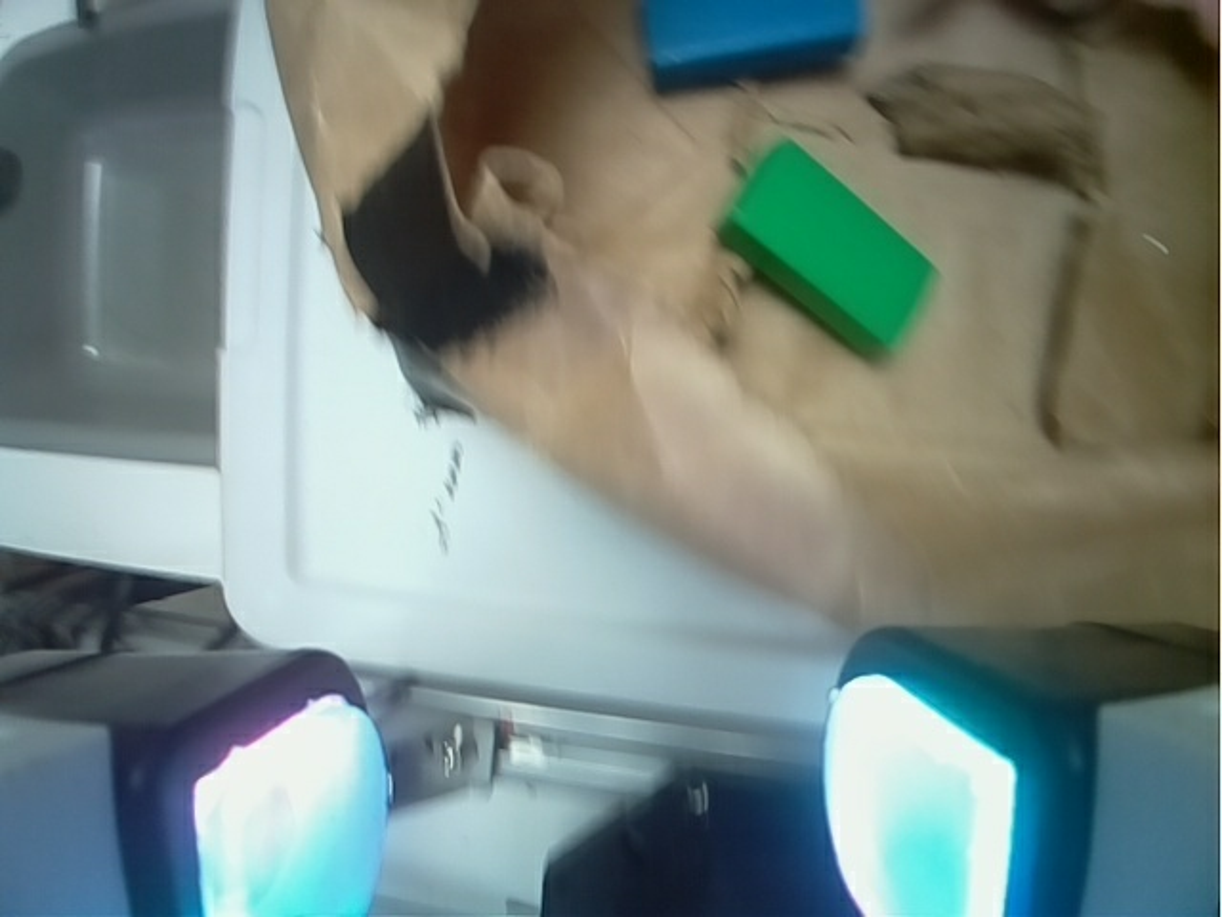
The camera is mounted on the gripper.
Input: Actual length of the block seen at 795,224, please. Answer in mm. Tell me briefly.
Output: Around 61 mm, longest side.
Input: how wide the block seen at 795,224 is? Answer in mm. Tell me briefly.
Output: 32 mm, roughly.
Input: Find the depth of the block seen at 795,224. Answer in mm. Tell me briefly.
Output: Looks like 167 mm.
